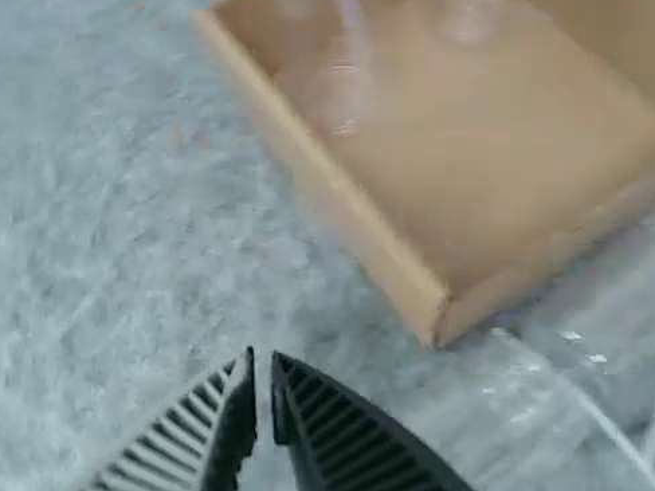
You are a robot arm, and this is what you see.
What's the spatial distance between the spot at (x=309, y=191) and the spot at (x=652, y=383) in millimeters? Leave out the unit. Answer: 144
When you look at this photo, can you tell me which of the two, the spot at (x=146, y=149) or the spot at (x=320, y=157), is positioned farther away from the camera that took it? Answer: spot at (x=146, y=149)
am i right that the spot at (x=652, y=383) is further from camera than the spot at (x=442, y=188) Answer: No
How far from the camera would you say the spot at (x=216, y=201) is in millimeters? Leave out the unit. Answer: 261
For my depth test, please say which of the spot at (x=3, y=4) and the spot at (x=309, y=191) is the farther object. Answer: spot at (x=3, y=4)
How far is the spot at (x=320, y=157) from the spot at (x=3, y=4) in millimeters? Leave out the unit. Answer: 226
